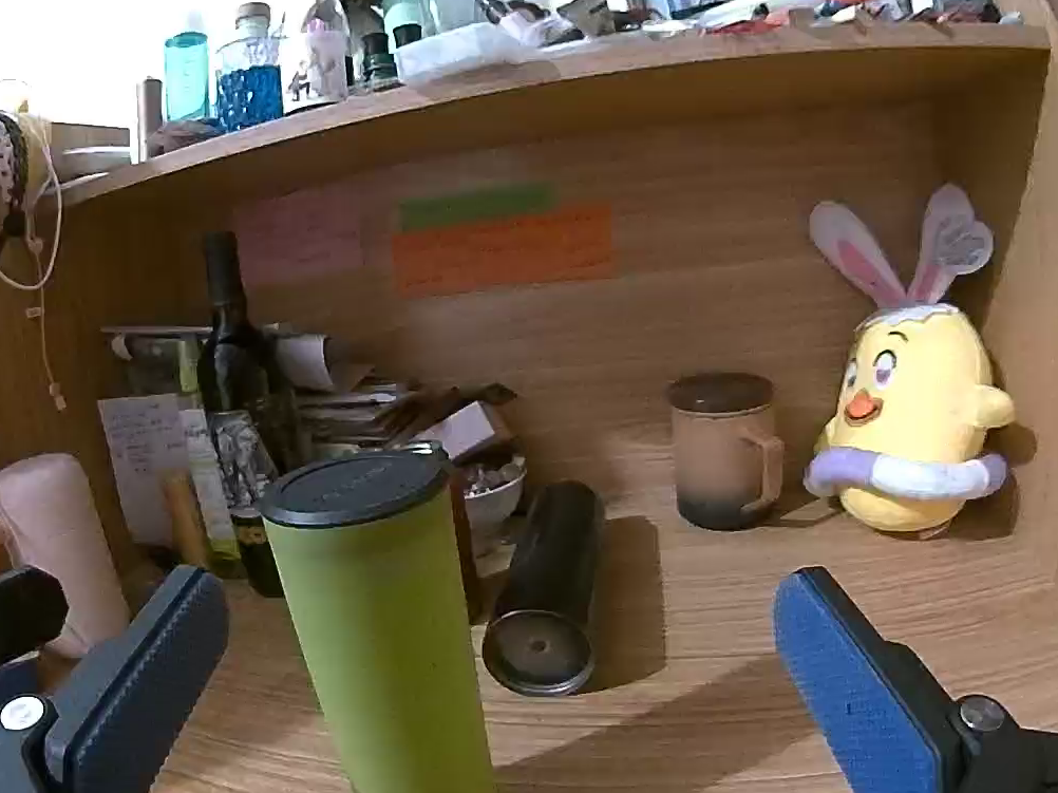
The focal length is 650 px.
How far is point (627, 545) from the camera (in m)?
0.520
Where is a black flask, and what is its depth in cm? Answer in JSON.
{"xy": [548, 589], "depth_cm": 36.5}
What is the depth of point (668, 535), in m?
0.524
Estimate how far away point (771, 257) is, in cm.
53.3
